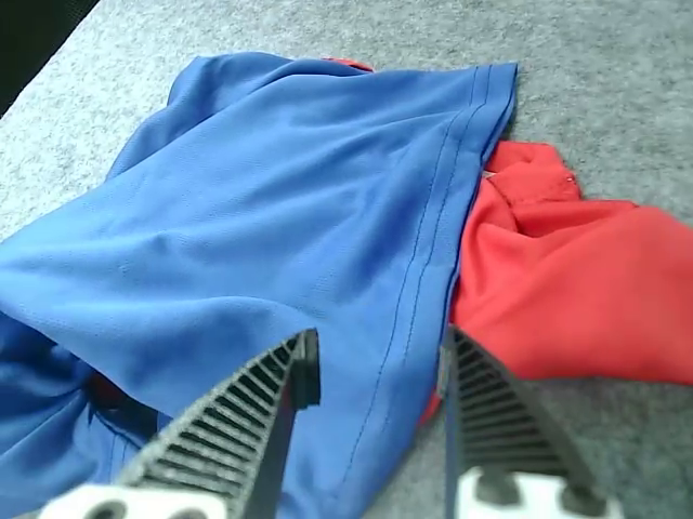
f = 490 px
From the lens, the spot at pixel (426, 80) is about 10 inches away.
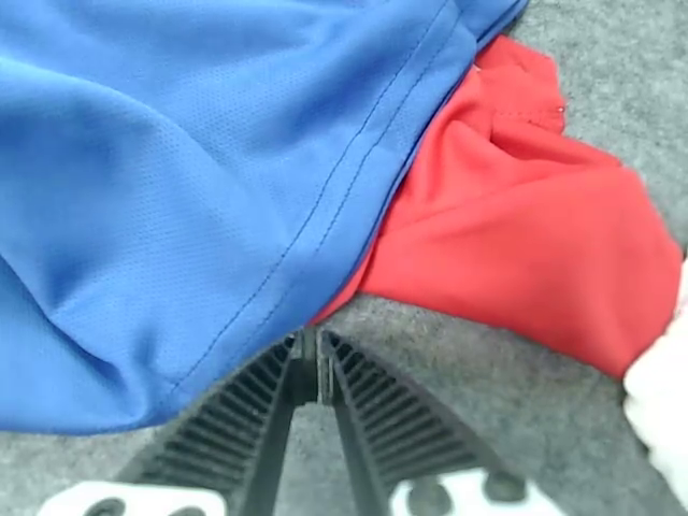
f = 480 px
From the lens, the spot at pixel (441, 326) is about 6 inches away.
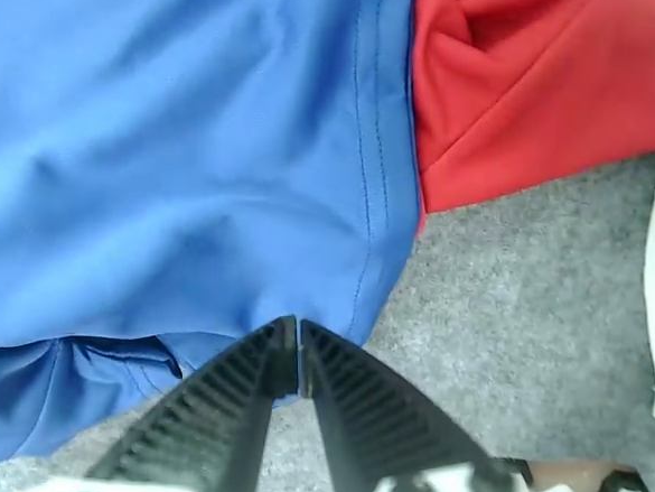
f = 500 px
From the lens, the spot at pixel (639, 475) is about 9 inches away.
